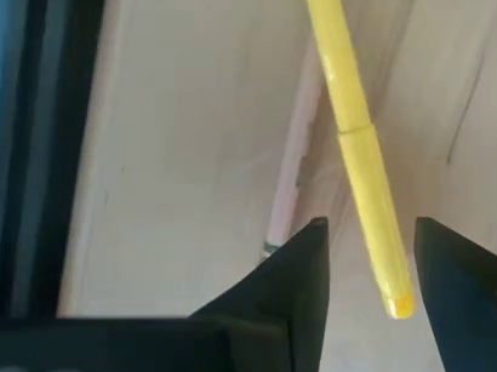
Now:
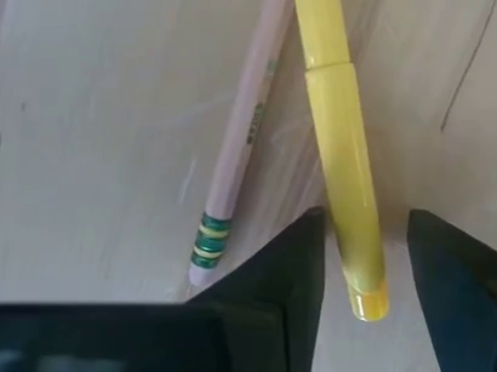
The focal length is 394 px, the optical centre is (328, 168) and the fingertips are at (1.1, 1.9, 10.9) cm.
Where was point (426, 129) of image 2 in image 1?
[436, 159]
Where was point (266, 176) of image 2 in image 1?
[311, 208]
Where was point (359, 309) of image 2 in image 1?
[391, 309]
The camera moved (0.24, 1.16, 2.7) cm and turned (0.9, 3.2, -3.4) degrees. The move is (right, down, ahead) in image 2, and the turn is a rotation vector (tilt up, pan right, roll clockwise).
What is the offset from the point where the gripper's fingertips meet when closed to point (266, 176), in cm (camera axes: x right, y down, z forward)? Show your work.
Match in image 1: (311, 208)
Lens distortion: small
Without the rotation = (311, 208) rotated by (-0.9, -3.2, 3.4) degrees = (286, 213)
Disparity in y = 213 - 176 = 37 px
Pixels from centre = 213 - 168 = 45 px
Depth = (focal length * move down - pixels from centre * move ahead) / disparity = (394 * 1.16 - 45 * 2.7) / 37 = (457.04 - 121.5) / 37 = 335.54 / 37 = 9.1 cm
Right of the camera = (x - centre x) * depth / focal length = (266 - 328) * 9.1 / 394 = -1.4 cm
Down from the camera = (y - centre y) * depth / focal length = (176 - 168) * 9.1 / 394 = 0.2 cm
From the fingertips = (right, down, depth) - fingertips = (-1.4, 0.2, 9.1) - (1.1, 1.9, 10.9) = (-2.5, -1.7, -1.8) cm
Between the fingers? no
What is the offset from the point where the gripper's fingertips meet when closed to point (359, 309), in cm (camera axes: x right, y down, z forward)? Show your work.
Match in image 1: (391, 309)
Lens distortion: small
Without the rotation = (391, 309) rotated by (-0.9, -3.2, 3.4) degrees = (360, 318)
Disparity in y = 318 - 309 = 9 px, too small to triangulate
Estimated depth ≈ 9.3 cm
Right of the camera = (x - centre x) * depth / focal length = (359 - 328) * 9.3 / 394 = 0.7 cm
Down from the camera = (y - centre y) * depth / focal length = (309 - 168) * 9.3 / 394 = 3.3 cm
From the fingertips = (right, down, depth) - fingertips = (0.7, 3.3, 9.3) - (1.1, 1.9, 10.9) = (-0.4, 1.4, -1.6) cm
Between the fingers? yes
